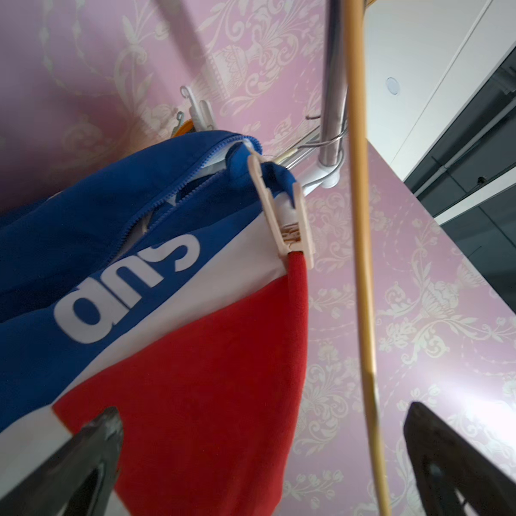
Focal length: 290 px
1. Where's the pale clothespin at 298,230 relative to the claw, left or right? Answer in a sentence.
Relative to my fingers, the pale clothespin at 298,230 is on my right.
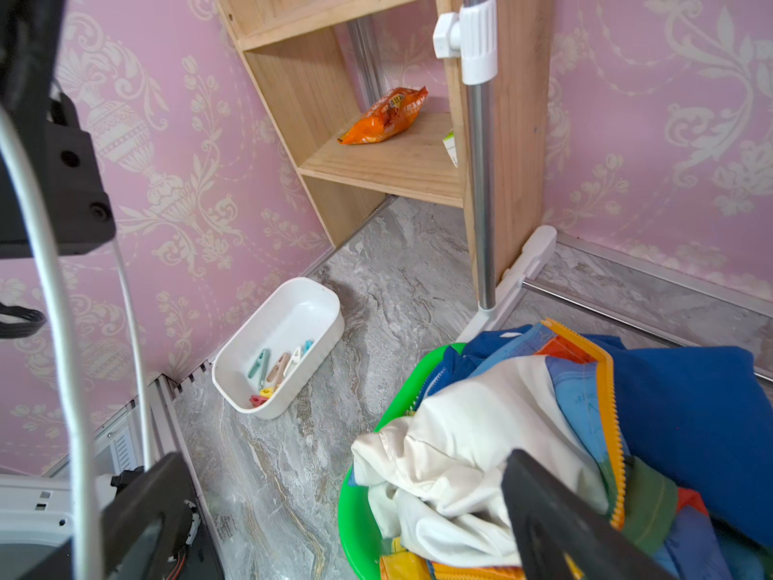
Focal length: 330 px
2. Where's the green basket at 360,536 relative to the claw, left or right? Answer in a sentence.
Relative to my fingers, the green basket at 360,536 is on my right.
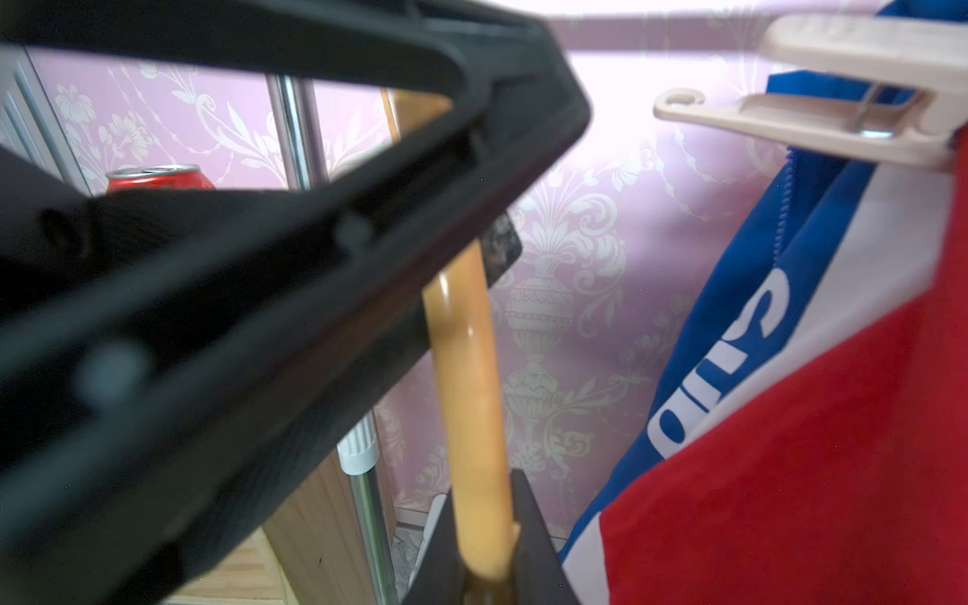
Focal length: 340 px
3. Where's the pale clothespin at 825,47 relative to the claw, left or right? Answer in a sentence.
Relative to my fingers, the pale clothespin at 825,47 is on my right.
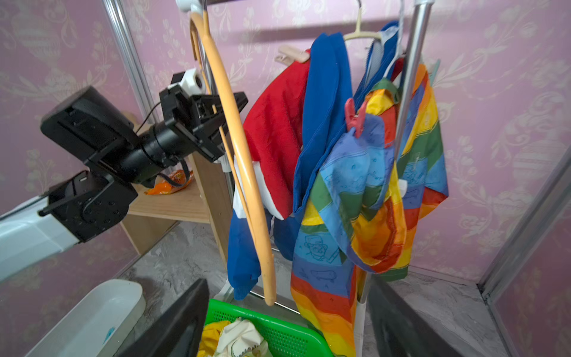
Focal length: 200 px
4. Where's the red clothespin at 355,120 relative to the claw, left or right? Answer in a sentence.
Relative to my fingers, the red clothespin at 355,120 is on my right.
